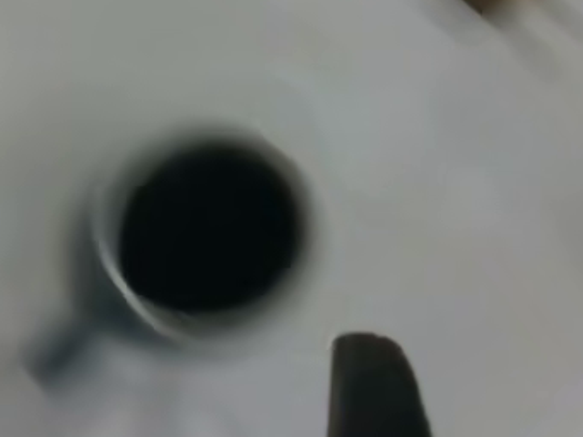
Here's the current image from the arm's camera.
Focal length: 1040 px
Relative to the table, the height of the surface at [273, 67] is 0 millimetres.
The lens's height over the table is 453 millimetres.
